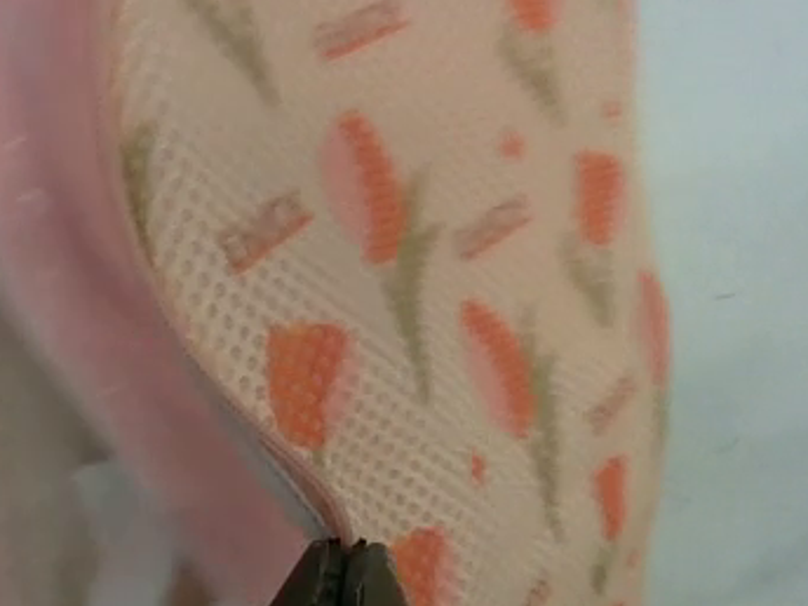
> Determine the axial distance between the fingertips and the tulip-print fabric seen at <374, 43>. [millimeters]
119 mm
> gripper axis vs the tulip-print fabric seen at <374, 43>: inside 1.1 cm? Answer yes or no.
No
